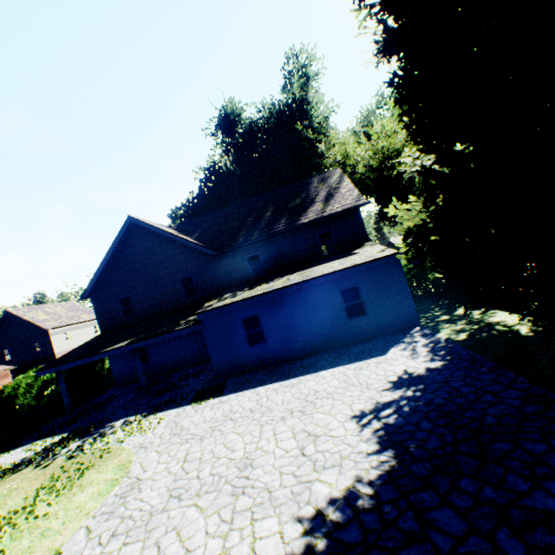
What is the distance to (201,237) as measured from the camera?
2139 centimetres

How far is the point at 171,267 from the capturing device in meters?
19.7

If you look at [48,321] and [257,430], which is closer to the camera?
[257,430]

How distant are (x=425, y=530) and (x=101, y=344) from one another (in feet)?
58.9

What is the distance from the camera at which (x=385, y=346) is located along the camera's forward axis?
11125mm

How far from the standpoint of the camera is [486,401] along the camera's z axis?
588cm

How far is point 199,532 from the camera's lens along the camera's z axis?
15.6ft

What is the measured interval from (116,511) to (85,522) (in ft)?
2.19

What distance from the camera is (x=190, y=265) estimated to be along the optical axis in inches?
766

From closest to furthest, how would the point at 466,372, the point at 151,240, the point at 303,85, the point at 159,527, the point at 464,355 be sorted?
1. the point at 159,527
2. the point at 466,372
3. the point at 464,355
4. the point at 151,240
5. the point at 303,85

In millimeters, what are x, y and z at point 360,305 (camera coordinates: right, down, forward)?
(3994, 1359, 13383)

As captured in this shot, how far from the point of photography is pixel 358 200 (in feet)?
58.7

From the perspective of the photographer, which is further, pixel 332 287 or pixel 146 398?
pixel 146 398

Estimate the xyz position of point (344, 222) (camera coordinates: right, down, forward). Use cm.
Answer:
(435, -356, 1795)

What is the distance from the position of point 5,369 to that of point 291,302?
3803 cm

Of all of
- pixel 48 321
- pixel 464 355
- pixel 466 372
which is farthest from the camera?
pixel 48 321

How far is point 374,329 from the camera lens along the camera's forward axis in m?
13.0

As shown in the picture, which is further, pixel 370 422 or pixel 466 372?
pixel 466 372

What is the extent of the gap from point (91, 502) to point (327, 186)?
20.5 metres

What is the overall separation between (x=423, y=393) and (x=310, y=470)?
3460 mm

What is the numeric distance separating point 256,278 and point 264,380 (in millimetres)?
8019

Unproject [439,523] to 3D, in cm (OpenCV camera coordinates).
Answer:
(215, 327, 370)

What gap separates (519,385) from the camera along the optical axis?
607 cm
